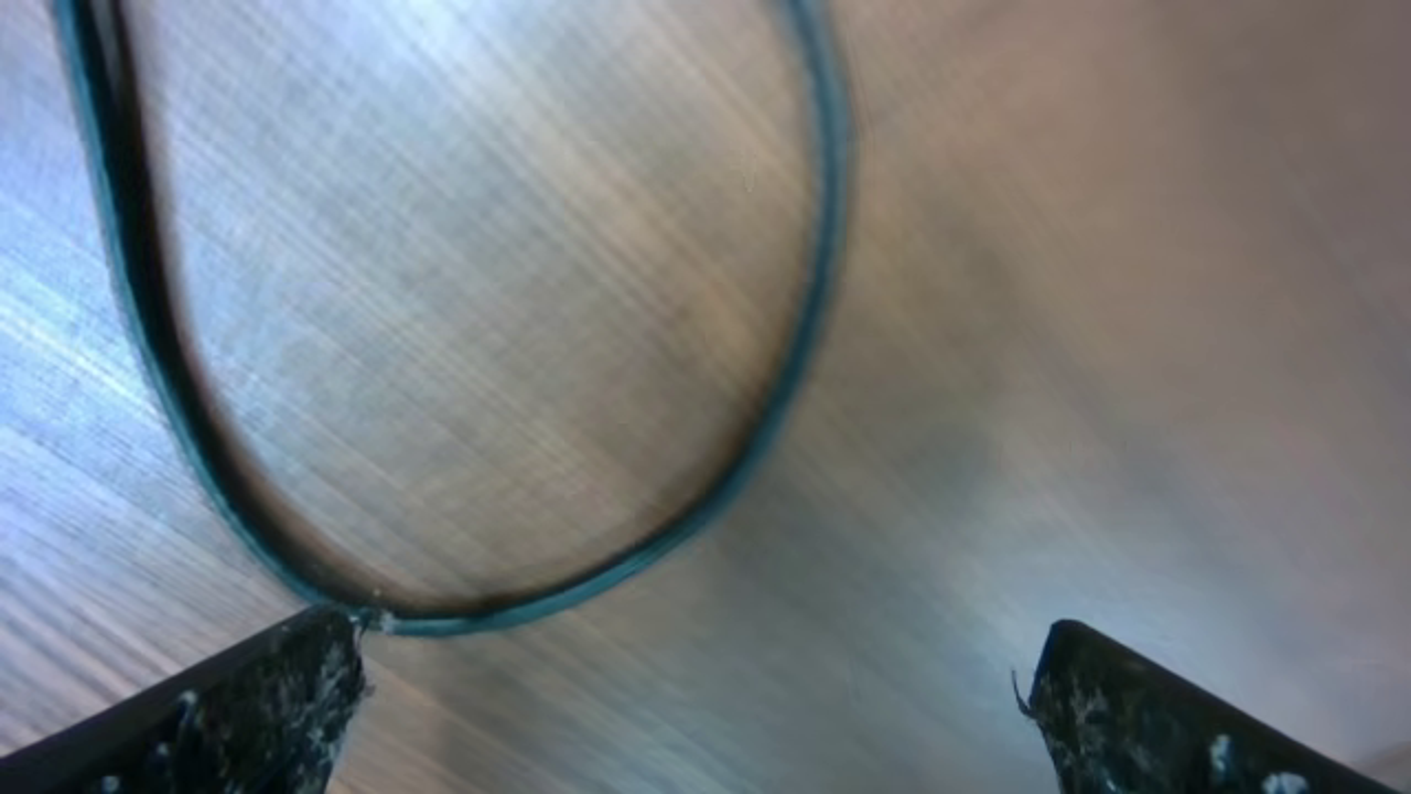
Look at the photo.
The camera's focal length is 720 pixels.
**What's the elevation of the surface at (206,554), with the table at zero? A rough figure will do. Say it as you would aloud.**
zero inches

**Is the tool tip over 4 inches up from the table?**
no

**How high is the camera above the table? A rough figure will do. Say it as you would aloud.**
five inches

